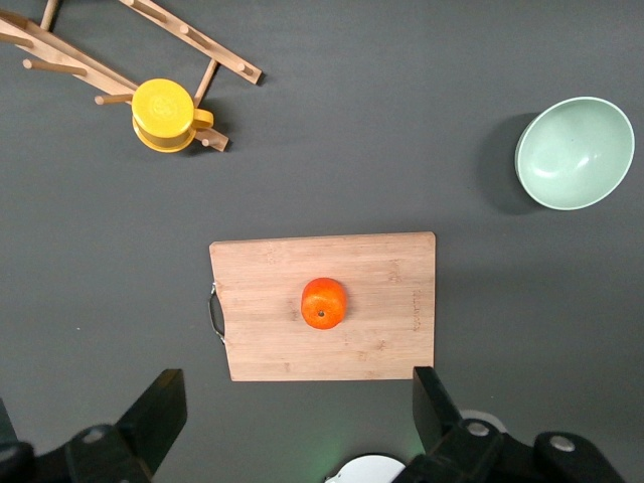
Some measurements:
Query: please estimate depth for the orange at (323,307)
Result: 53.3 centimetres.
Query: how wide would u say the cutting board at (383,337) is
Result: 32.3 centimetres.
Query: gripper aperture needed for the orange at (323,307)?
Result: 6.3 centimetres.
